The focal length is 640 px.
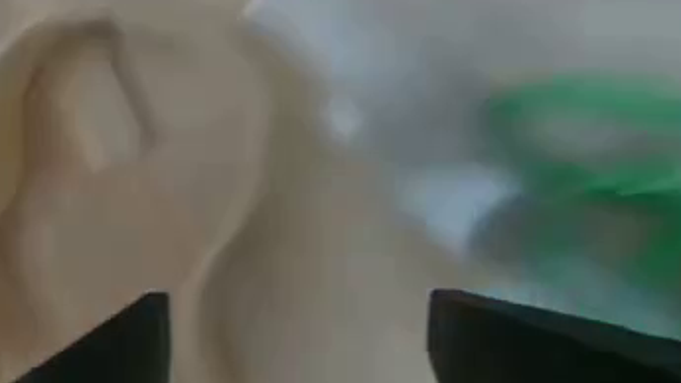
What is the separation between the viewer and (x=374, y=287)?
12.7 cm

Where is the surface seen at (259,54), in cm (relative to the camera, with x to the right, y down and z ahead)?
(-1.6, -2.6, 12.0)

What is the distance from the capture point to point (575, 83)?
0.383 feet

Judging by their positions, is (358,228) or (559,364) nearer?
(559,364)

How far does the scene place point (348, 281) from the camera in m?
0.127

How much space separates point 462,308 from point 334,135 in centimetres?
4.1

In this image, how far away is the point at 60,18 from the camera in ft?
0.401

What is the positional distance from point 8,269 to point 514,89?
11.1cm

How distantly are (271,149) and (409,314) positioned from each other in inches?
1.65

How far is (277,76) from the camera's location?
4.76 inches

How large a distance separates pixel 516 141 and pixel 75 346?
0.269 ft

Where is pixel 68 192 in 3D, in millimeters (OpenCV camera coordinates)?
(-58, 0, 129)

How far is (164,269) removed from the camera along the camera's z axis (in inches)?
5.13

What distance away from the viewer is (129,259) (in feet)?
0.428

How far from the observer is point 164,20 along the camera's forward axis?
4.75 inches

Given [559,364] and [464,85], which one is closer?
[559,364]

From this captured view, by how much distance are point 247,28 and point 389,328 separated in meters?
0.064

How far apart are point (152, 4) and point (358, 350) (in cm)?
7.9

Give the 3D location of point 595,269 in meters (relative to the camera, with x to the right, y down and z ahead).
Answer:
(0.045, 0.014, 0.122)

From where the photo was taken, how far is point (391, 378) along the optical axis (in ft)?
0.427
